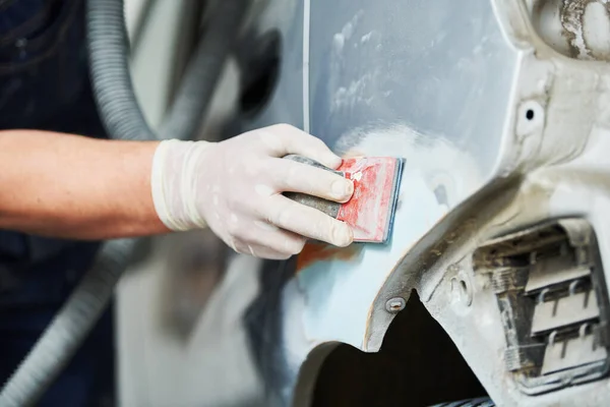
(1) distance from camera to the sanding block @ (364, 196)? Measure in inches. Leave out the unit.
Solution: 37.2
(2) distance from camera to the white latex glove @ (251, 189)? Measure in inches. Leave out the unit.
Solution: 40.1
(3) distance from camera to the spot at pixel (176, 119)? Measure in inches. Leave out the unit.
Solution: 53.2
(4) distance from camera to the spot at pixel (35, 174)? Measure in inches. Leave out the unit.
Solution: 44.8
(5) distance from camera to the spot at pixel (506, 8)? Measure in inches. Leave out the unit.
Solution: 32.8
